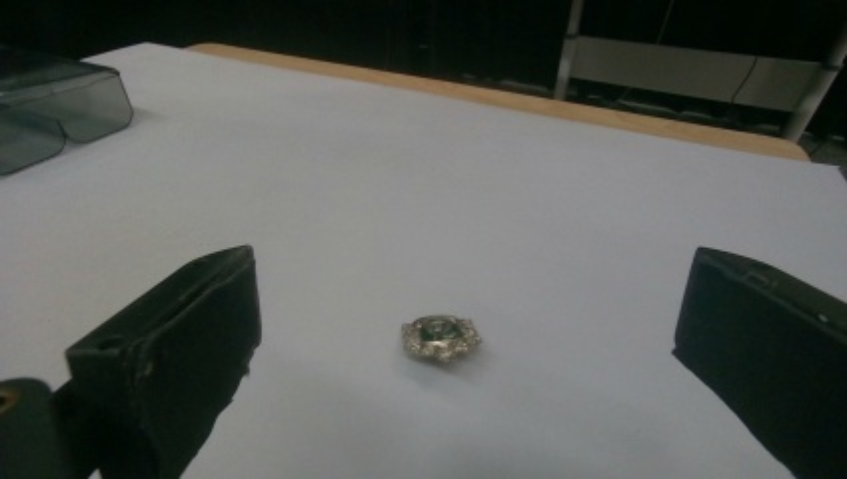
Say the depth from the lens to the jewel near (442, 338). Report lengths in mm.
The depth is 188 millimeters.
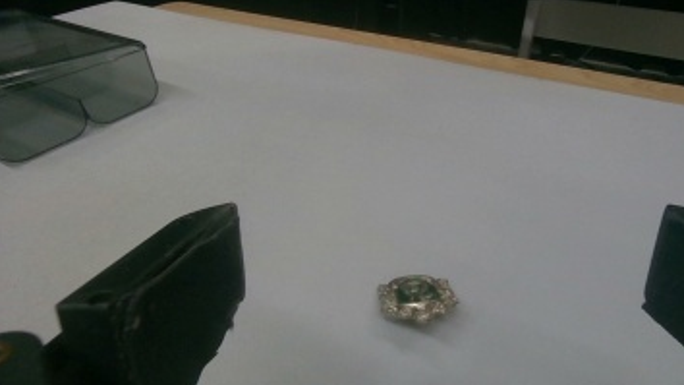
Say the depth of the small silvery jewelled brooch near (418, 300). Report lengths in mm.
The depth is 180 millimeters.
